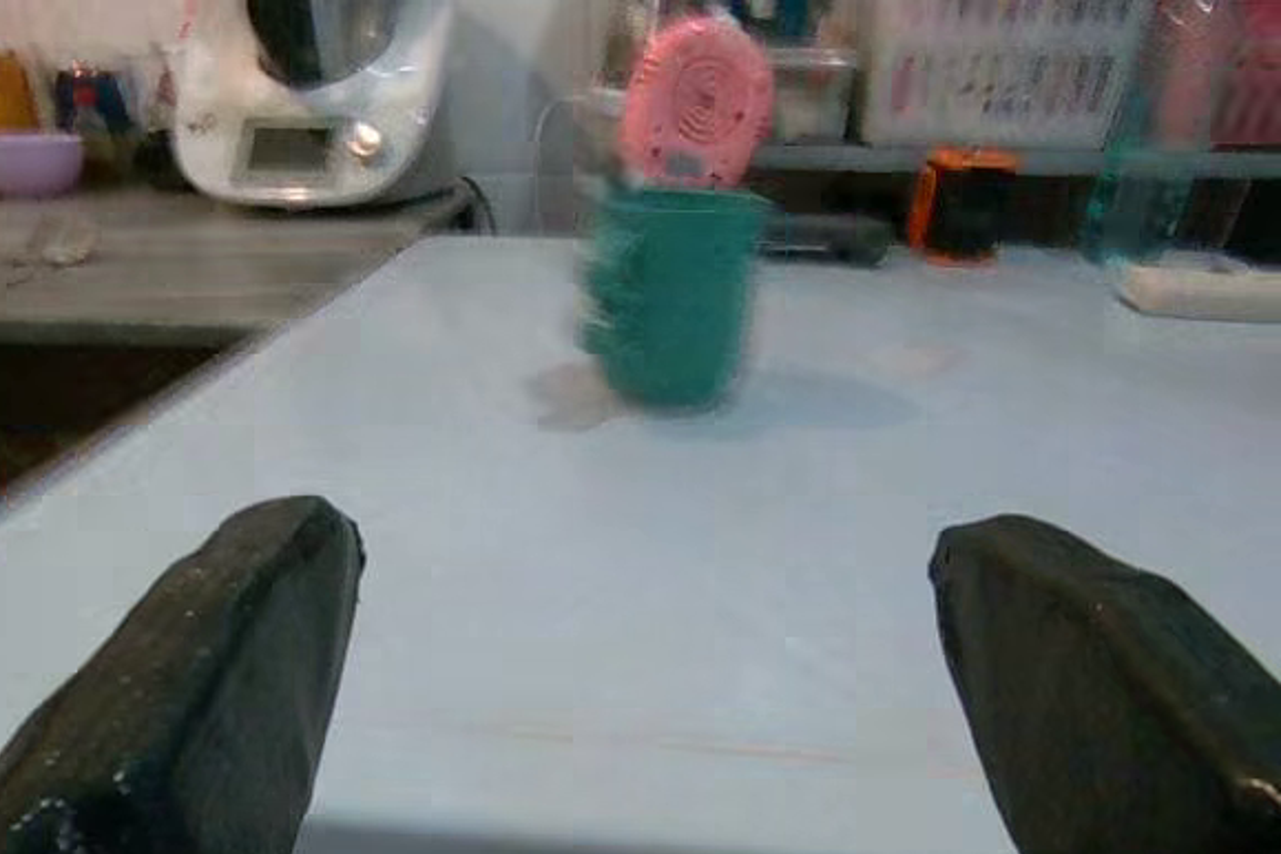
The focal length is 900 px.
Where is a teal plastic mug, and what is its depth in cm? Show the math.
Location: (684, 315)
Edge pixels: (587, 279), (744, 307)
Span in pixels = √((744 - 587)² + (307 - 279)²) = 159 px
Physical span ≈ 7.0 cm
Depth = focal length × physical span / span in pixels = 900 × 7.0 / 159 = 39.6 cm
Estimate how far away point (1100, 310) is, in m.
0.62
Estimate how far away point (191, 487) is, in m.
0.35
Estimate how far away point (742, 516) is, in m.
0.33
